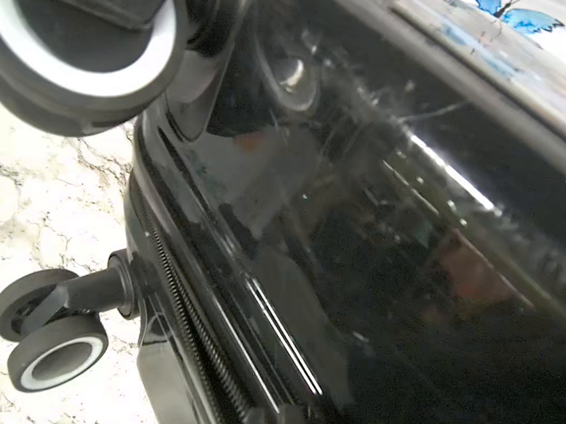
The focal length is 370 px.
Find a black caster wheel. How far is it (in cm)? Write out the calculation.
Position in the image: (58, 350)
Edge pixels: (43, 326), (70, 379)
Span in pixels = sqrt((70 - 43)**2 + (379 - 326)**2) = 59 px
Physical span ~ 3.5 cm
Distance from the camera = focal length * physical span / span in pixels = 370 * 3.5 / 59 = 21.9 cm
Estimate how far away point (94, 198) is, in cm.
50.1
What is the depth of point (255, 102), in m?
0.10
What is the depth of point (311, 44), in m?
0.09
